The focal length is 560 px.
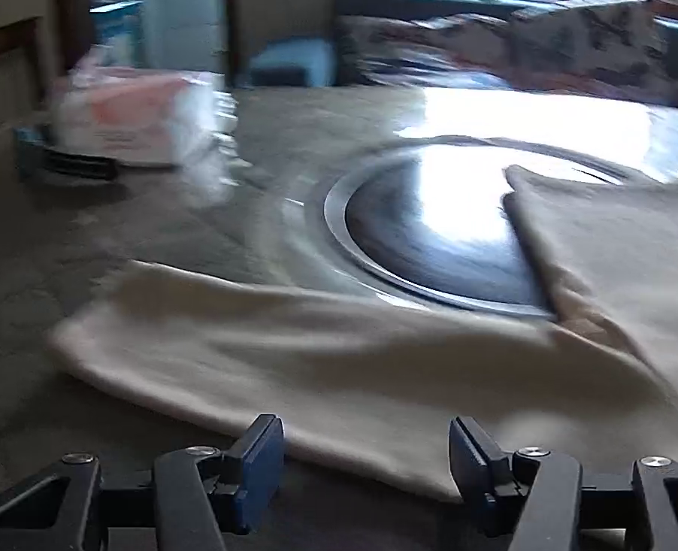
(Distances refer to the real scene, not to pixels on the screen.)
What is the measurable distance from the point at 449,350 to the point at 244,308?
0.308 feet

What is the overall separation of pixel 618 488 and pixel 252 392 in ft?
0.48

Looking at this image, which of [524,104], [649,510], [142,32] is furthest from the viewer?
[142,32]

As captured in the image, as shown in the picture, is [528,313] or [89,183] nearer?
[528,313]

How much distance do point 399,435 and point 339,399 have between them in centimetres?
2.8

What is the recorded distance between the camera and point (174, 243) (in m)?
0.33

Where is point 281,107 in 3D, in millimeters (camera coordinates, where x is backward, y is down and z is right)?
(-583, -180, -63)

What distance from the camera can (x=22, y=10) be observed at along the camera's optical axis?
6.657 feet

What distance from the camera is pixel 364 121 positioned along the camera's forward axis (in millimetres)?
531

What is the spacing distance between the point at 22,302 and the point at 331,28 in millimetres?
2008

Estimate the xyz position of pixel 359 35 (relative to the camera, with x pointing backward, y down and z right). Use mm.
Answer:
(-1867, -855, 66)

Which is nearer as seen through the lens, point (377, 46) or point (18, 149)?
point (18, 149)

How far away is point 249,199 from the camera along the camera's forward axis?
37.9 centimetres

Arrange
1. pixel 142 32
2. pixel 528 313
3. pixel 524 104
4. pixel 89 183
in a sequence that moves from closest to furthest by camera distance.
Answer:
pixel 528 313 < pixel 89 183 < pixel 524 104 < pixel 142 32

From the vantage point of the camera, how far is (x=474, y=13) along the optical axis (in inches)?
74.58

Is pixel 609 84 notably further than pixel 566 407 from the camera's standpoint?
Yes

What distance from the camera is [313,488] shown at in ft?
0.58

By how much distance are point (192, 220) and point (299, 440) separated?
20.7 centimetres

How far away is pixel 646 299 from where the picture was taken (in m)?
0.26

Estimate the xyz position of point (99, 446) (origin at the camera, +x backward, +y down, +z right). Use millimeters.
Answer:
(-192, 64, -91)

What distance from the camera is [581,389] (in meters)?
0.20

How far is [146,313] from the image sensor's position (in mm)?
250
